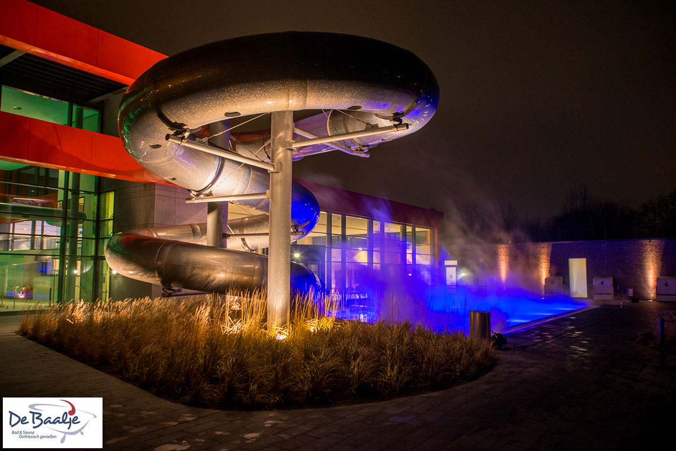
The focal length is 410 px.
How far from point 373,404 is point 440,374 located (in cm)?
132

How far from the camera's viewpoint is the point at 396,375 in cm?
530

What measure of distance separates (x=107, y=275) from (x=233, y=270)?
10965 mm

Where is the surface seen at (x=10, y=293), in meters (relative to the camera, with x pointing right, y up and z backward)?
(-11.84, -2.47, -14.75)

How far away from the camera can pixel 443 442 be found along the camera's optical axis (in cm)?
365

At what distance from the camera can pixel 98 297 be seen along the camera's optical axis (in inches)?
635

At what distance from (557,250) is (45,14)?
96.4 ft

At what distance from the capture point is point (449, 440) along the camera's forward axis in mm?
3703

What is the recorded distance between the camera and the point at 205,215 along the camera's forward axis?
15.5 metres

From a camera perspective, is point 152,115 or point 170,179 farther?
point 170,179

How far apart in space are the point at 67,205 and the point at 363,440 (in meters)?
16.6

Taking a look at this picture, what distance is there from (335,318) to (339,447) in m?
4.76

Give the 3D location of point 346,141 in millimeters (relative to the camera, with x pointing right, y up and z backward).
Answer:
(182, 1760, -8484)

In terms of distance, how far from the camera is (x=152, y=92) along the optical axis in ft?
19.3

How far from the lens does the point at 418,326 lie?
7559 mm

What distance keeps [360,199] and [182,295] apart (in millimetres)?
14327

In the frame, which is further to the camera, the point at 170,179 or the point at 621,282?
the point at 621,282

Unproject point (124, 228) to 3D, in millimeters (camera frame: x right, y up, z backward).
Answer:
(-7978, -105, -15203)

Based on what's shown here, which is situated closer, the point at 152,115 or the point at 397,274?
the point at 152,115

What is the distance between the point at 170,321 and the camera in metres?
7.46

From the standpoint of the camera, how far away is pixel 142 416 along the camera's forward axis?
4.29 meters

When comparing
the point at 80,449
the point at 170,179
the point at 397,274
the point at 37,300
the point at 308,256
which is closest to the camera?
the point at 80,449

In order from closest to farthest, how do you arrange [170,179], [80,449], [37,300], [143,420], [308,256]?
[80,449]
[143,420]
[170,179]
[37,300]
[308,256]
